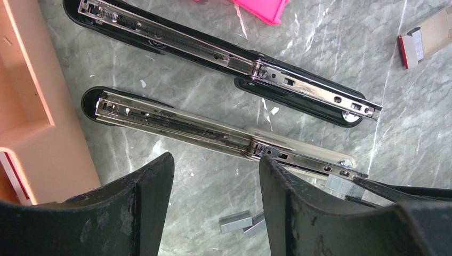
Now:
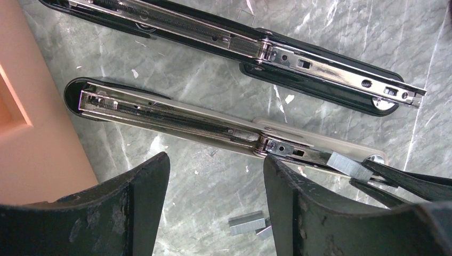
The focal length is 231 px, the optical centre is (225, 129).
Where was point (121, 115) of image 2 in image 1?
[131, 120]
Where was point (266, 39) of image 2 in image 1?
[259, 60]
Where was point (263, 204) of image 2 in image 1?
[250, 204]
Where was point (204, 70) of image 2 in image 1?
[204, 83]
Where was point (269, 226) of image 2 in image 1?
[256, 225]
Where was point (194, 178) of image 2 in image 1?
[190, 180]
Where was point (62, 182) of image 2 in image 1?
[75, 179]
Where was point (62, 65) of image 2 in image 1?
[76, 73]
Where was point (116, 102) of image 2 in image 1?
[129, 109]
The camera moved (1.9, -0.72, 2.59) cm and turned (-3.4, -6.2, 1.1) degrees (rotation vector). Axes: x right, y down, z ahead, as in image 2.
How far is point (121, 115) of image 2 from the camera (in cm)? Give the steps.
In image 1: (131, 120)
Lens distortion: small
Corrected for the turn = (131, 120) rotated by (3.4, 6.2, -1.1) degrees = (158, 108)
Parallax in x = 158 − 121 = 37 px
Pixels from centre = 158 − 225 = -67 px
Depth = (focal length × move right − pixels from centre × move ahead) ÷ parallax = (231 × 1.9 − (-67) × 2.59) ÷ 37 = (438.9 − (-173.53)) ÷ 37 = 612.43 ÷ 37 = 16.6 cm
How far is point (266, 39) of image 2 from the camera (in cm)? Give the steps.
In image 1: (259, 60)
Lens distortion: small
Corrected for the turn = (259, 60) rotated by (3.4, 6.2, -1.1) degrees = (284, 42)
Parallax in x = 284 − 266 = 18 px
Pixels from centre = 284 − 225 = 59 px
Depth = (focal length × move right − pixels from centre × move ahead) ÷ parallax = (231 × 1.9 − 59 × 2.59) ÷ 18 = (438.9 − 152.81) ÷ 18 = 286.09 ÷ 18 = 15.9 cm
